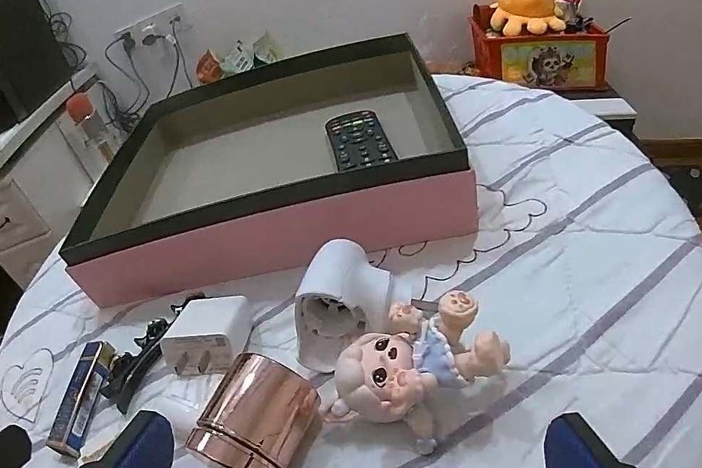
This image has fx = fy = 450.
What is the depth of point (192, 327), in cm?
22.4
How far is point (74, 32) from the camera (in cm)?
103.0
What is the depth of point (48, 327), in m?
0.303
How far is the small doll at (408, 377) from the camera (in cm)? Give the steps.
Physical span ≈ 6.7 cm
Opposite edges: (371, 420), (475, 300)
Span in the image = √((475 - 371)² + (420 - 300)²) = 159 px
Distance = focal length × physical span / span in the image = 450 × 6.7 / 159 = 19.0 cm
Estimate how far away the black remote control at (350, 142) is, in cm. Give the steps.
Physical span ≈ 4.3 cm
Opposite edges: (331, 148), (384, 133)
Span in the image = √((384 - 331)² + (148 - 133)²) = 55 px
Distance = focal length × physical span / span in the image = 450 × 4.3 / 55 = 35.2 cm
